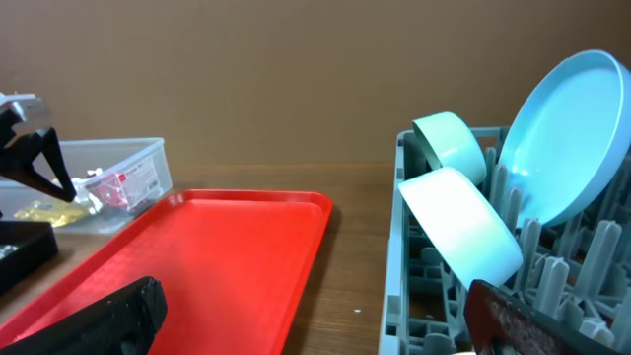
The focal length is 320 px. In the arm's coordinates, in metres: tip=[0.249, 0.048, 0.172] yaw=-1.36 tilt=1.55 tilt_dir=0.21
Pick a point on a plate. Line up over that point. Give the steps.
Plate: pixel (562, 139)
Spot straight below the gripper: below the image
Offset right in the image: about 0.264 m
Offset up in the image: about 0.259 m
Image right, in the arm's axes = (cos(yaw), sin(yaw)) = (cos(-1.36), sin(-1.36)) = (0.209, -0.978)
Image up, in the arm's axes = (-sin(yaw), cos(yaw)) = (0.978, 0.209)
Move = offset right * image right + offset up * image up = 0.264 * (0.209, -0.978) + 0.259 * (0.978, 0.209) = (0.308, -0.204) m
Goal = tip + move = (0.249, 0.048) + (0.308, -0.204) = (0.557, -0.156) m
Length of the move = sqrt(0.308^2 + (-0.204)^2) = 0.369 m
Lined up before moving (within 0.02 m)? 0.369 >= 0.02, so no
